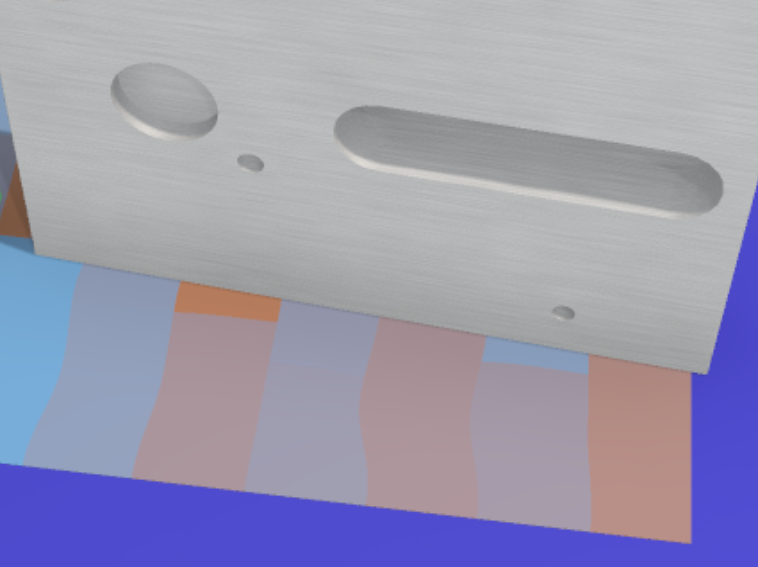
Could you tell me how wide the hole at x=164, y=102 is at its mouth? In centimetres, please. 3 cm
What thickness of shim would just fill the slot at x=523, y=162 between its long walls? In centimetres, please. 2 cm
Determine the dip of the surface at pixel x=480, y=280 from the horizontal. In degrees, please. 90°
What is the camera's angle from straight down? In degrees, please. 38°
